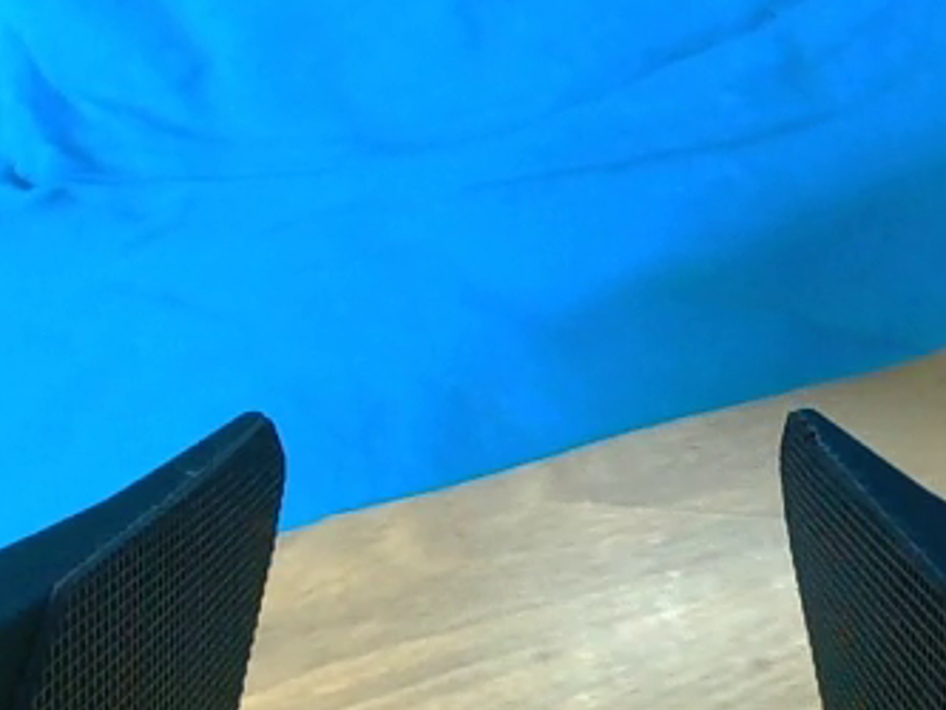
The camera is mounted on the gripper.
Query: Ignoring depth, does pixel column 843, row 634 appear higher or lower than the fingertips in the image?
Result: Pixel column 843, row 634 is lower in the image.
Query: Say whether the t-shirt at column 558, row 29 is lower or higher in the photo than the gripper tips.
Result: The t-shirt at column 558, row 29 is higher in the photo.
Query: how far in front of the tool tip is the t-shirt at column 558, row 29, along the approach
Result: 0.081 m more.
